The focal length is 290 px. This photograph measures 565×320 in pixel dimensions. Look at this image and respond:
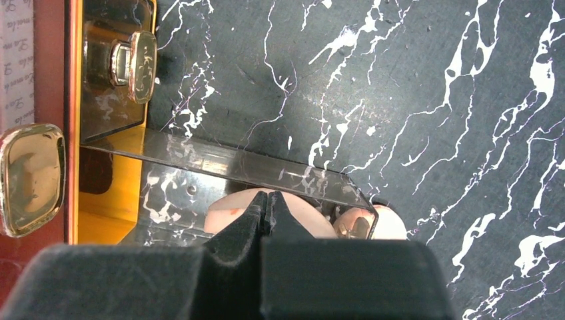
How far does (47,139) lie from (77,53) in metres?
0.044

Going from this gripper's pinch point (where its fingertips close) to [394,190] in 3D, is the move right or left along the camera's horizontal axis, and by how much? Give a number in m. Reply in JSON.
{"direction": "right", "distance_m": 0.093}

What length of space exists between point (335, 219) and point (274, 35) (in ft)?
0.454

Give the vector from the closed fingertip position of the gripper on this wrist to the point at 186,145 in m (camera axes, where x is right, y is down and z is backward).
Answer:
(-0.058, -0.030, -0.046)

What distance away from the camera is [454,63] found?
7.70 inches

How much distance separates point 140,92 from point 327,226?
0.139 metres

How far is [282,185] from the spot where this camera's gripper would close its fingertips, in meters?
0.027

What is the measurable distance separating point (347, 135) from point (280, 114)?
5.1 cm

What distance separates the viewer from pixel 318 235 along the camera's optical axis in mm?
185

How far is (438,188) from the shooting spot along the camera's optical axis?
0.221 meters

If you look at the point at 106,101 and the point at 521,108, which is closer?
the point at 106,101

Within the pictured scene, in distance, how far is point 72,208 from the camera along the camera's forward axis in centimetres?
13.8

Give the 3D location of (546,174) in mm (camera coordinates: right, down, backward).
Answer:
(200, 9, -218)

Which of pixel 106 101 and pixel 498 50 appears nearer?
pixel 106 101

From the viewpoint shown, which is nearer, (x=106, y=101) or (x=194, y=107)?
(x=106, y=101)

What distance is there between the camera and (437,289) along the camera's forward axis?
1.19 inches

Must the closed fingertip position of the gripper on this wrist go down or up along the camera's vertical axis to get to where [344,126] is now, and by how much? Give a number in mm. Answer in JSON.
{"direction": "up", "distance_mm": 44}

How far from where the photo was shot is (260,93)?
0.662 ft

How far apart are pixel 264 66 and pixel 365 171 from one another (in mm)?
106

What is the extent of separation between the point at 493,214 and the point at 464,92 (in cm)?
10.2

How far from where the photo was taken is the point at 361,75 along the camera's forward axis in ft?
0.651

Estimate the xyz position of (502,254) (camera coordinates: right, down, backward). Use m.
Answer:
(0.182, 0.076, -0.237)

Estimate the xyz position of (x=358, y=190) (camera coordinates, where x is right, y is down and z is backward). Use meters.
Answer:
(0.055, 0.020, -0.212)

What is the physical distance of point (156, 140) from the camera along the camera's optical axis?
187mm

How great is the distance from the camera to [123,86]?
164mm

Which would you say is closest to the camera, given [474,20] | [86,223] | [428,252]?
[428,252]

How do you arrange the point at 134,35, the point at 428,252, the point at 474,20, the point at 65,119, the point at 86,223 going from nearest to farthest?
the point at 428,252 → the point at 65,119 → the point at 134,35 → the point at 474,20 → the point at 86,223
